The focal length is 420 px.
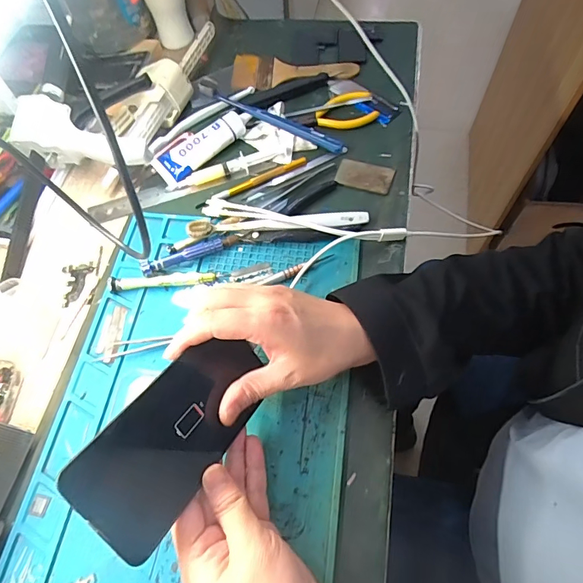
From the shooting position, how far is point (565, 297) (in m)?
0.35

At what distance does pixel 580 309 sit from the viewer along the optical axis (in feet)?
1.12

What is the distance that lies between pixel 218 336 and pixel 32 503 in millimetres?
212

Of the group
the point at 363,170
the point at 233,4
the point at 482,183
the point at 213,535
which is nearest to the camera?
the point at 213,535

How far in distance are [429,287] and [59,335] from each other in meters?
0.35

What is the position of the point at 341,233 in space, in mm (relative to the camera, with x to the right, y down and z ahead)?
(49, -57, 415)

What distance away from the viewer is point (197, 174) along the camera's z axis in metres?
0.47

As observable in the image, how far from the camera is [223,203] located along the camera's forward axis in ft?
1.47

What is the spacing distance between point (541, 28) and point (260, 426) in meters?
1.05

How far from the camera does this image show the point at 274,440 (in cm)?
34.4

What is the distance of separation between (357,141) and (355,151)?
0.052 ft

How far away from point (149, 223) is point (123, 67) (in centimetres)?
27.7

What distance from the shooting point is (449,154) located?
5.480 feet

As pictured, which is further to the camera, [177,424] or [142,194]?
[142,194]

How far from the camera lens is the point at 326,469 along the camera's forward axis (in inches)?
13.10

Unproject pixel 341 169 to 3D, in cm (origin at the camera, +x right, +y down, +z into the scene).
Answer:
(5.5, -13.5, 46.7)

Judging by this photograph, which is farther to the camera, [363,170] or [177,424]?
[363,170]

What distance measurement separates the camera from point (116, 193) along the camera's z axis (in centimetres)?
48.1

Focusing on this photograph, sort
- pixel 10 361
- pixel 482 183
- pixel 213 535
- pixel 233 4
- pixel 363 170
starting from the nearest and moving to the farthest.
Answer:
pixel 213 535 → pixel 10 361 → pixel 363 170 → pixel 233 4 → pixel 482 183

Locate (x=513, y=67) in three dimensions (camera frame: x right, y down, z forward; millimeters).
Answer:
(520, -525, 1001)

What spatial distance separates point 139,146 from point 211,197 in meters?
0.09

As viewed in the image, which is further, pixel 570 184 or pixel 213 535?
pixel 570 184

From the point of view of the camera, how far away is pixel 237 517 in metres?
0.27
